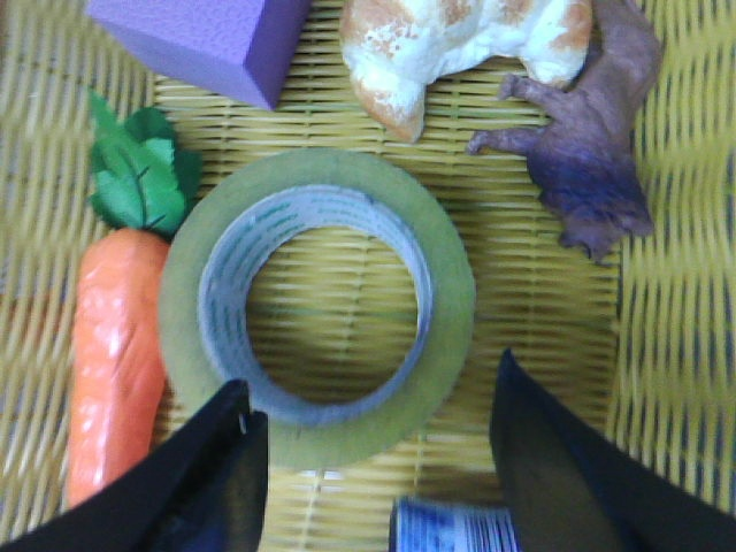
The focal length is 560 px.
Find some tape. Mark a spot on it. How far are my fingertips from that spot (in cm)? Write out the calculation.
Where the fingertips would meet: pixel (378, 418), depth ≈ 11.7 cm
Tape: pixel (288, 194), depth ≈ 20.7 cm
Ahead = object depth − fingertip depth = 20.7 − 11.7 = 9.0 cm
Right of the fingertips ≈ -3.1 cm
Down from the fingertips ≈ -5.7 cm
Distance = √(ahead² + right² + down²) = √(9.0² + (-3.1)² + (-5.7)²) = 11.1 cm
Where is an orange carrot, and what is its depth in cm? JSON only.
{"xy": [119, 365], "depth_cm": 21.5}
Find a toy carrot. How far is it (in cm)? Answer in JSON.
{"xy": [146, 177], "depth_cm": 22.4}
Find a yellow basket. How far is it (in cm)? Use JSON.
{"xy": [629, 338], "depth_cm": 23.6}
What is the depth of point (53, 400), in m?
0.227
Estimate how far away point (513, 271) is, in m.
0.251
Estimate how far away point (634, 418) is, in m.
0.227
